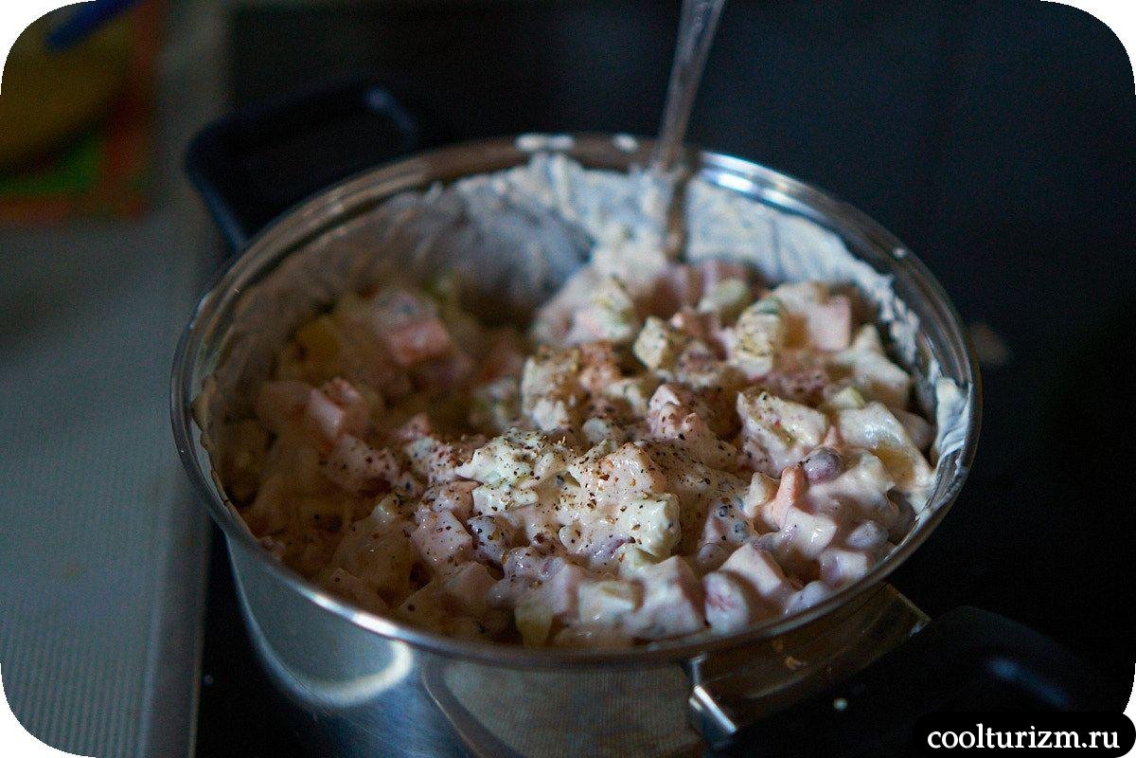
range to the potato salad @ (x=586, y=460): 36.3cm.
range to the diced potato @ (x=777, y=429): 37.5cm.
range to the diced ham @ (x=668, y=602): 33.2cm.
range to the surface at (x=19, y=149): 53.4cm.
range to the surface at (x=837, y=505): 35.3cm.
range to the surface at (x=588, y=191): 44.6cm.
